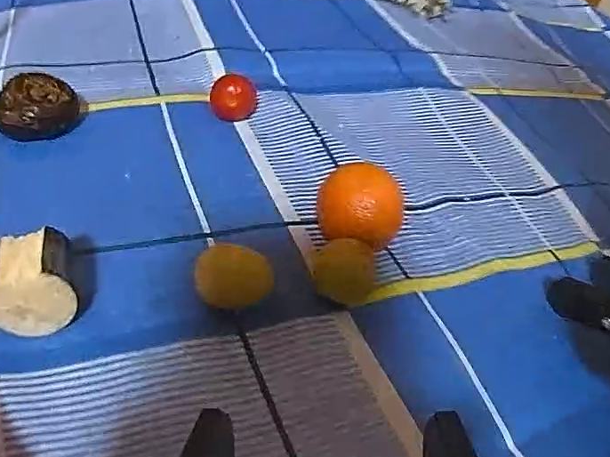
Question: In a Ken Burns effect going from the larger orange at column 357, row 203 to the small red fruit at column 234, row 94, does the view drift right or left?
Answer: left

Question: If you numbered the small red fruit at column 234, row 94 and the larger orange at column 357, row 203 from left to right, which would get number 1: the larger orange at column 357, row 203 or the small red fruit at column 234, row 94?
Answer: the small red fruit

